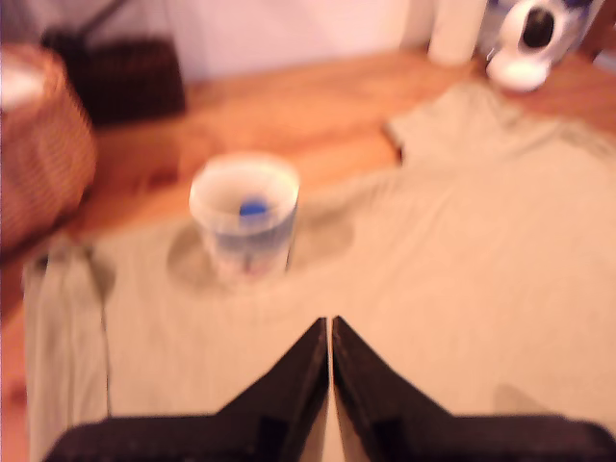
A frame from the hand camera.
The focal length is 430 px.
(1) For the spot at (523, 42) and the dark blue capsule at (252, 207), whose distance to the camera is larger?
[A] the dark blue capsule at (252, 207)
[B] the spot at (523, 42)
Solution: [B]
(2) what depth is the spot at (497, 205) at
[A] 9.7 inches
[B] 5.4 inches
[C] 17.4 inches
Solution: [C]
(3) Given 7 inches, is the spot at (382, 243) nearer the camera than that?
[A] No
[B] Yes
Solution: [A]
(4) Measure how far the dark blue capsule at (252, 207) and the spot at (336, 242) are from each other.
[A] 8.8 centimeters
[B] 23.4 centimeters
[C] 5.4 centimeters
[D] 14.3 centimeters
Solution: [A]
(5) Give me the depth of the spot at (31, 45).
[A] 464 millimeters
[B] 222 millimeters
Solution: [A]
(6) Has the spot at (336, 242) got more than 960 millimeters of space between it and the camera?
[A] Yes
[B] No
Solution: [B]
